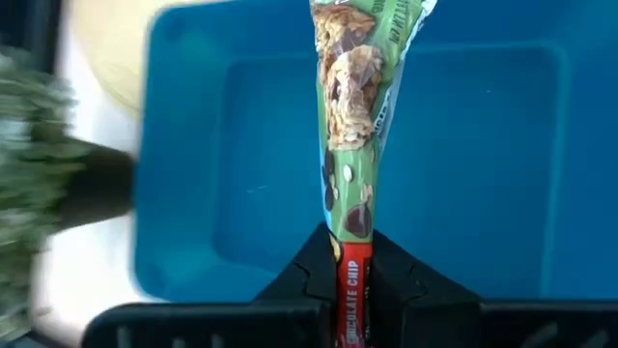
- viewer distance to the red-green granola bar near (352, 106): 74mm
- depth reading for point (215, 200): 254mm
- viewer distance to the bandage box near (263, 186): no bandage box visible
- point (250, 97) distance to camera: 242mm
